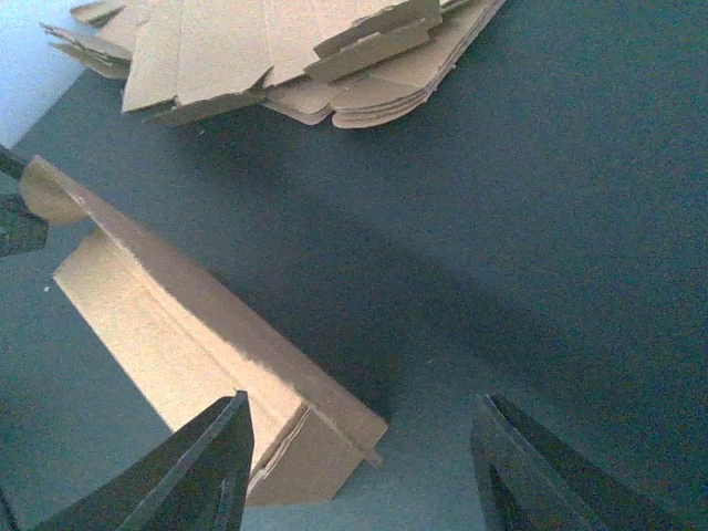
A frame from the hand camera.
- Distance from camera: which is greater, the point at (210, 66) or the point at (653, 120)?
(A) the point at (210, 66) (B) the point at (653, 120)
- (A) the point at (210, 66)
- the point at (80, 254) vs the point at (684, 22), which is further away
(A) the point at (80, 254) (B) the point at (684, 22)
- (B) the point at (684, 22)
- How far from the point at (20, 27) is the point at (80, 254)?
(A) 222.8 centimeters (B) 50.4 centimeters (C) 24.0 centimeters (D) 106.0 centimeters
- (B) 50.4 centimeters
- Please identify which of the point at (159, 121) and the point at (20, 27) is nearest the camera.
(A) the point at (159, 121) (B) the point at (20, 27)
- (A) the point at (159, 121)
- How far is it from the point at (653, 120) over to the point at (159, 121)?
(A) 35.2 centimeters (B) 50.1 centimeters
- (A) 35.2 centimeters
